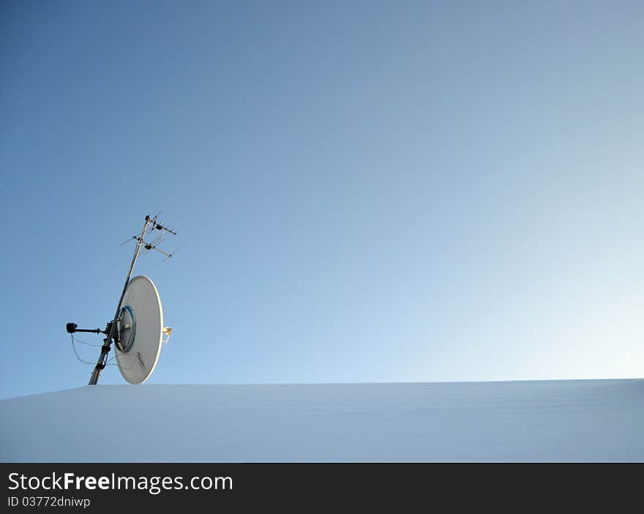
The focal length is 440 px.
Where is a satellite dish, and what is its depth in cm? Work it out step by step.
Pixel: (139, 330)
Endpoints: (135, 383), (143, 275)
Size in the image = √((143 - 135)² + (383 - 275)²) = 108 px
Physical size ≈ 115.1 cm
Distance from the camera = focal length · physical size / size in the image = 440 · 115.1 / 108 = 468.9 cm
